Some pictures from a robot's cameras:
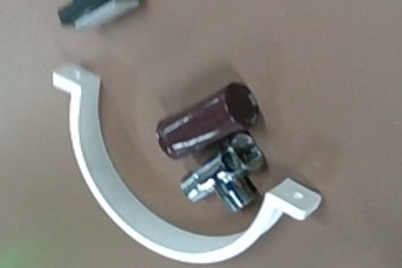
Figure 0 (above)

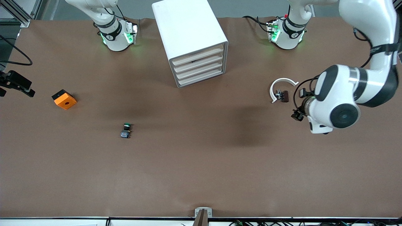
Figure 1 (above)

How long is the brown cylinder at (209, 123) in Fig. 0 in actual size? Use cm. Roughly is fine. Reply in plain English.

The physical length of the brown cylinder at (209, 123) in Fig. 0 comes to roughly 7 cm.

